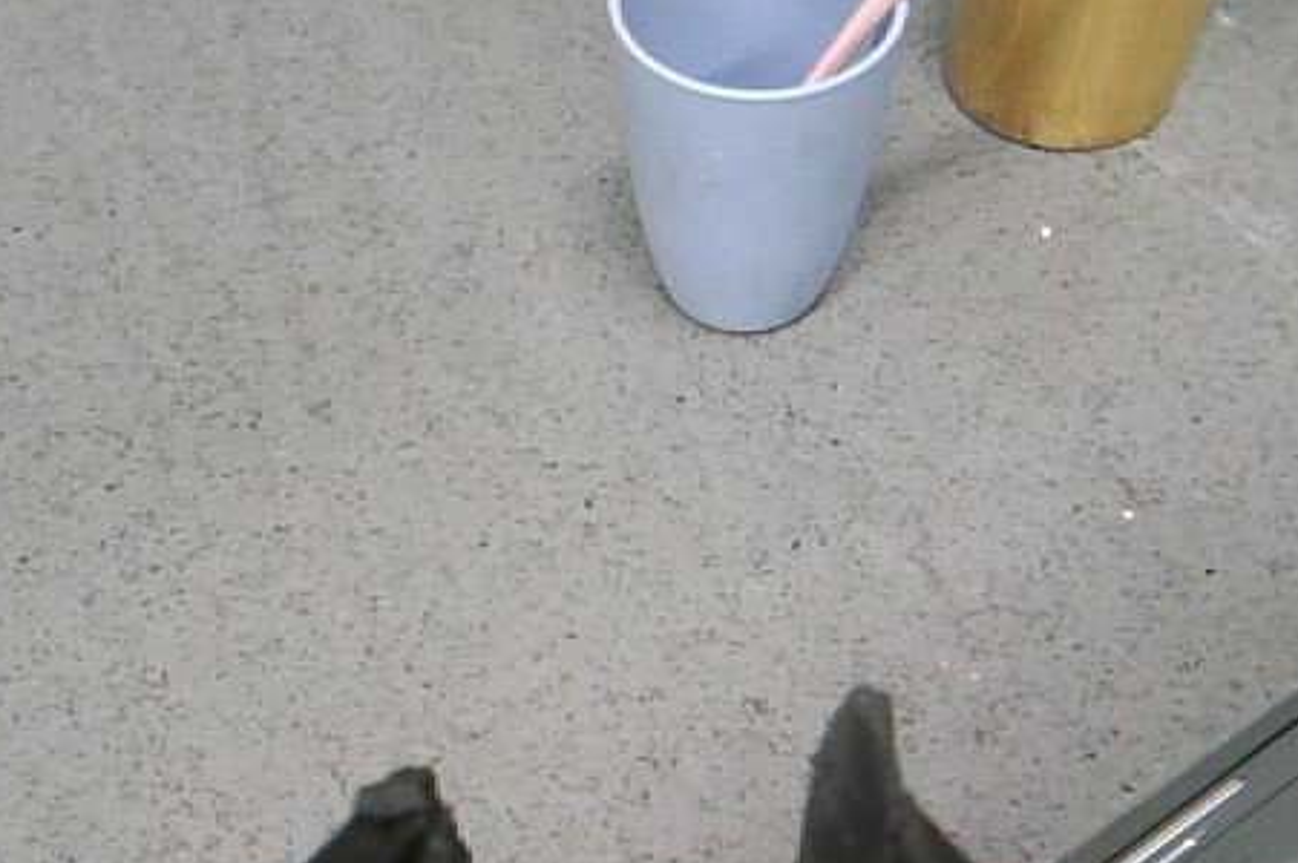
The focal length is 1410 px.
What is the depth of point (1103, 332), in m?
0.445
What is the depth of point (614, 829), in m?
0.361
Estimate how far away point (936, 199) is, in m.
0.477
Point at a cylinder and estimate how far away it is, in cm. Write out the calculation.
Position in the image: (1077, 18)
Endpoints: (954, 37), (1195, 37)
Span in the image = 1195 - 954 = 241 px
Physical span: about 7.7 cm
Distance = focal length * physical span / span in the image = 1410 * 7.7 / 241 = 45.0 cm
